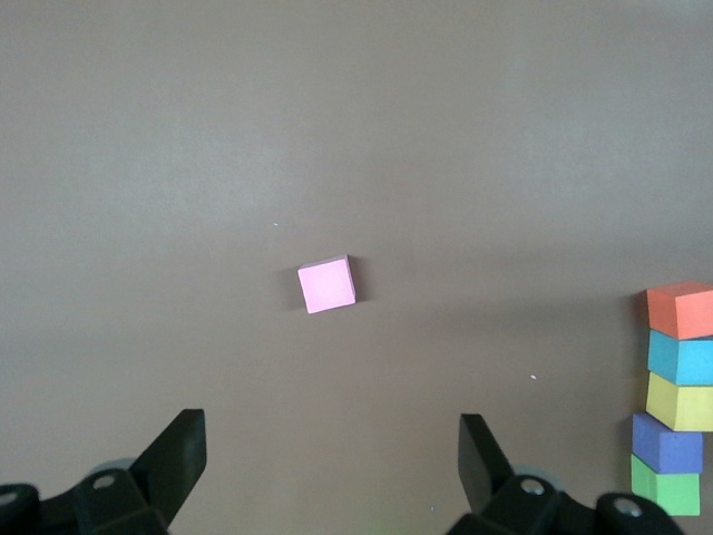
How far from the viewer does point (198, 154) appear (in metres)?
0.592

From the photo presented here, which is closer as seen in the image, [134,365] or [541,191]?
[541,191]

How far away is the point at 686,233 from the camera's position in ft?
1.988

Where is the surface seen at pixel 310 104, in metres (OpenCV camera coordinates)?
(-0.067, -0.227, 0.582)

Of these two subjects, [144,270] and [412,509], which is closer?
[144,270]

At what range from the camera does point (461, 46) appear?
0.570m

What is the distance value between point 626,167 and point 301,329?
0.509 metres

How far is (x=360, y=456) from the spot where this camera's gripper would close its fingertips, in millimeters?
538

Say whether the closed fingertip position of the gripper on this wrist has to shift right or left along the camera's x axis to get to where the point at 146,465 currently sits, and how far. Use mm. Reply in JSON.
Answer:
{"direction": "left", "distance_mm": 46}

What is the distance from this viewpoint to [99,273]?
61.7cm

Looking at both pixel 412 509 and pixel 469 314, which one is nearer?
pixel 469 314

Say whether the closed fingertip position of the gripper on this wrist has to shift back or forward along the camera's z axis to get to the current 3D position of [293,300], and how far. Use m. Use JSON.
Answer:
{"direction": "forward", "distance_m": 0.457}

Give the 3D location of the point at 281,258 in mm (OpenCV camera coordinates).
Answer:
(-111, -20, 613)

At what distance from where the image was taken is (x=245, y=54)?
57.3 centimetres

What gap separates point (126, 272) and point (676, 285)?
30.99 inches

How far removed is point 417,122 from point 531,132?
0.157 m

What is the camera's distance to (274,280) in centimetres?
61.8

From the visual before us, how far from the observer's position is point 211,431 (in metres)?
0.651

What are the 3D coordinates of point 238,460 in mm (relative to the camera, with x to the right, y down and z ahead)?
(-185, 289, 658)

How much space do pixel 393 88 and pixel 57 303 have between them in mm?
569

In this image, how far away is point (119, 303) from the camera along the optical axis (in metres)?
0.623

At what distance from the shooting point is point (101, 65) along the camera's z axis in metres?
0.576

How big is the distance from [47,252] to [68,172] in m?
0.120

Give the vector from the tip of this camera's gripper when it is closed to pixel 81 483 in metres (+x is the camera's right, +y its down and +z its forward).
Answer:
(-0.059, -0.010, -0.058)

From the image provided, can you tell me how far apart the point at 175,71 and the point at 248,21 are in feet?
0.391
